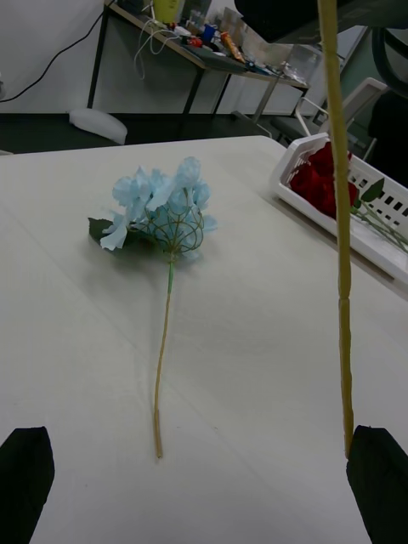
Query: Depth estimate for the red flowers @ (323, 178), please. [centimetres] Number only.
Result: 68.7
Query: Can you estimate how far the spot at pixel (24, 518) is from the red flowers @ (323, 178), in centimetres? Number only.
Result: 71.7
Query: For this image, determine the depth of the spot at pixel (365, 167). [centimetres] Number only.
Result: 81.8
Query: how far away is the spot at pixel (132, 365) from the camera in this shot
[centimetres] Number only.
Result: 31.2
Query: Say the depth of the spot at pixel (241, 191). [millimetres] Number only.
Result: 687
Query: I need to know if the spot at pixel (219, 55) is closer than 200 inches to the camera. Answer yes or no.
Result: yes
